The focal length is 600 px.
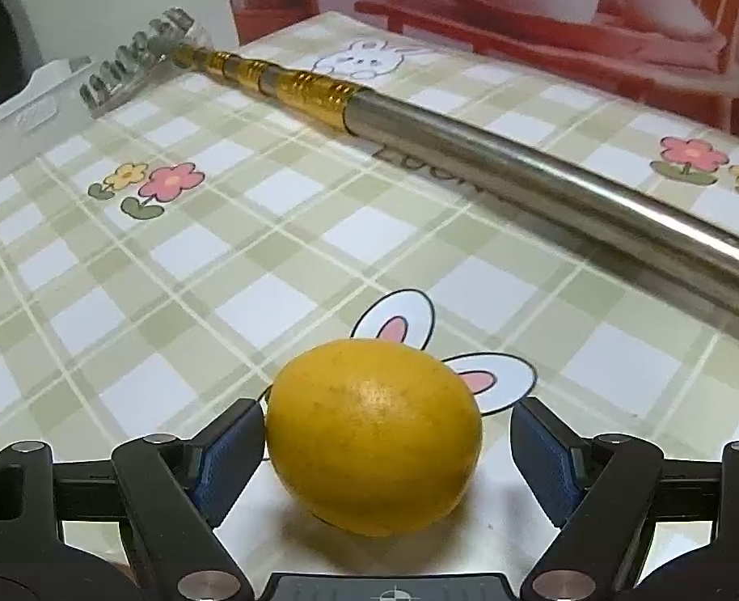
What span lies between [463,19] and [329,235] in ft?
1.47

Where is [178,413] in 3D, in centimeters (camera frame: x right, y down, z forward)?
(-7.4, 4.4, 22.4)

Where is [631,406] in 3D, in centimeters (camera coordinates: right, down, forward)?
(9.2, 3.8, 19.7)

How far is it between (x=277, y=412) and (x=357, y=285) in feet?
0.36

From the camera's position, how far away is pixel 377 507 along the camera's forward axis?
15.0cm

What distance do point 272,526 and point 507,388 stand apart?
0.311 feet

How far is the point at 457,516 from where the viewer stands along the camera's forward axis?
0.18m

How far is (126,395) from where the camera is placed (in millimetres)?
234

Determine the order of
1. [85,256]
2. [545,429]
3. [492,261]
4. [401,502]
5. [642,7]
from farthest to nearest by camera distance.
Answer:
[642,7], [85,256], [492,261], [401,502], [545,429]

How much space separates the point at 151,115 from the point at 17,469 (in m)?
0.41

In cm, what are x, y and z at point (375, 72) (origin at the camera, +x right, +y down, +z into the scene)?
(0.4, -16.9, 42.9)

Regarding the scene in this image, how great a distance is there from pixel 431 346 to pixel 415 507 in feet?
0.29

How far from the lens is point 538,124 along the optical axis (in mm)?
347

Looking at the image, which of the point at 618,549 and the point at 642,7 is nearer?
the point at 618,549

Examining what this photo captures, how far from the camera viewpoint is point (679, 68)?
0.48 m

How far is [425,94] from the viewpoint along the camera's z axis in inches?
15.38

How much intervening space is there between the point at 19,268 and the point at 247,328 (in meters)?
0.17

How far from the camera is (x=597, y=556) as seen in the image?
63 mm

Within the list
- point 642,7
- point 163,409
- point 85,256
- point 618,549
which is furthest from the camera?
point 642,7

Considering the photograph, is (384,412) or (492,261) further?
(492,261)

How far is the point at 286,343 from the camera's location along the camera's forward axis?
0.24 m

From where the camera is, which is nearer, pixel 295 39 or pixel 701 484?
pixel 701 484

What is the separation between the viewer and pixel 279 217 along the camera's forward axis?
30.8 cm
